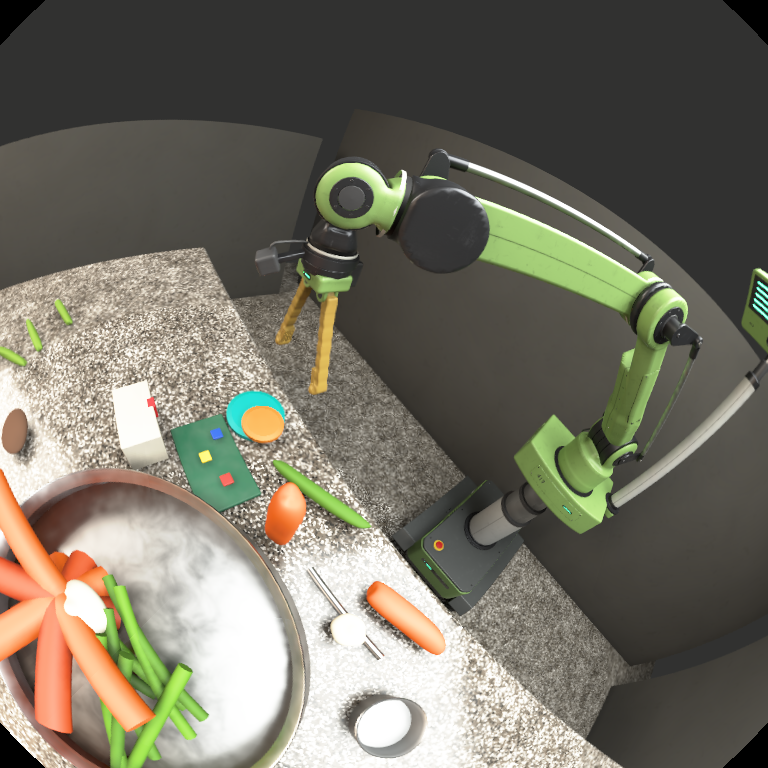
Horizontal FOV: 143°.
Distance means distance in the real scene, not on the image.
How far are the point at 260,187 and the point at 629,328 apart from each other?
2.184 metres

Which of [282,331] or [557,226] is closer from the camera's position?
[282,331]

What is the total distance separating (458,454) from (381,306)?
3.444ft

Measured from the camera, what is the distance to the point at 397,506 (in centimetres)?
148.8

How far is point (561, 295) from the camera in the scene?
3.771ft

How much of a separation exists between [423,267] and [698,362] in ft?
4.186

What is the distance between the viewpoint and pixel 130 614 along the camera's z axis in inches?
8.98

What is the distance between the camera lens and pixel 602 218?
0.910m

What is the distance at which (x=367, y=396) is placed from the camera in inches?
77.34

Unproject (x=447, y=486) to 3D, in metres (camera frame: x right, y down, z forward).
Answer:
(0.367, 0.592, 1.691)

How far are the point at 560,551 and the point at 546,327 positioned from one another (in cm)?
125.4

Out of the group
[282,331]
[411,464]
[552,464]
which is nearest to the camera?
[282,331]

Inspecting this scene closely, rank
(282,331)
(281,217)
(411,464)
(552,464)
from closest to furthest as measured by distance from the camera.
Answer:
(282,331)
(552,464)
(411,464)
(281,217)

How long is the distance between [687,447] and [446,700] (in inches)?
36.01

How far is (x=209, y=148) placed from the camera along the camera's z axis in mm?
1197

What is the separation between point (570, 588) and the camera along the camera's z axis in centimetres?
135.2

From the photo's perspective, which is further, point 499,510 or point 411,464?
point 411,464

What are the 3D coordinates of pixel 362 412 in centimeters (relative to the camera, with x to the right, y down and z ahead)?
(-13.0, 17.2, 185.3)

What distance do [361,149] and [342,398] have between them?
1.714 m

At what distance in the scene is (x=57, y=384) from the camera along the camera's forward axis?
427 mm

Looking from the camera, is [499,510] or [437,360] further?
[437,360]

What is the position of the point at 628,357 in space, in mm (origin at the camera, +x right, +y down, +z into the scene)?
(549, -60, 540)

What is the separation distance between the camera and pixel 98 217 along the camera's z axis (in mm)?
1008
